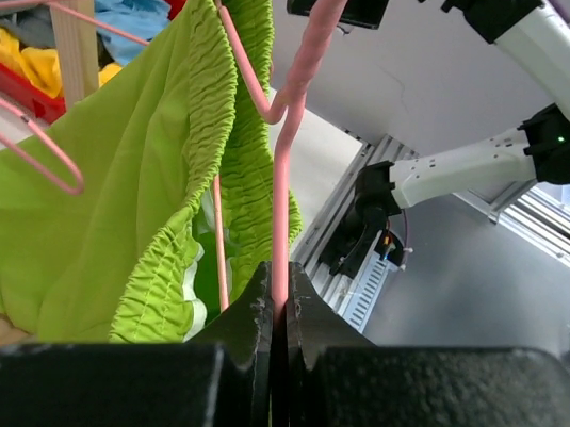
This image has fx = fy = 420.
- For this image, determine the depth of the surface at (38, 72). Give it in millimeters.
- 687 mm.
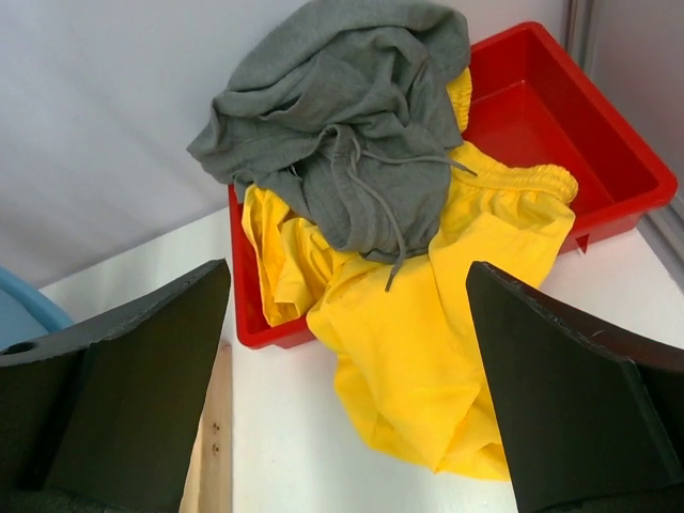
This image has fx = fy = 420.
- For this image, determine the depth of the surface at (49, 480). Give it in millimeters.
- 63 mm.
